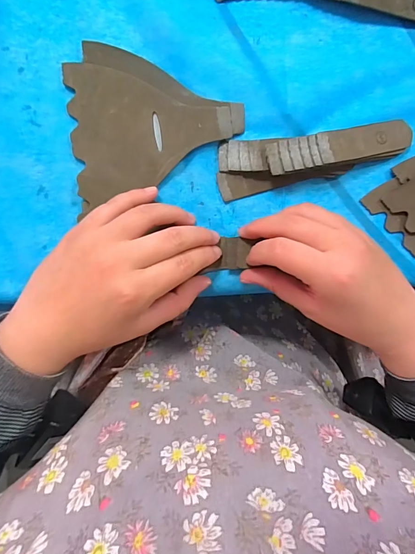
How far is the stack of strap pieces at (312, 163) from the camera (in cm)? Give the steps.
Opposite edges: (216, 175), (411, 130)
True size ≈ 16.4 cm
Apparent size = √((411 − 216)² + (175 − 130)²) = 200 px
Focal length ≈ 360 px
Distance from the camera = focal length × true size / apparent size = 360 × 16.4 / 200 = 29.5 cm
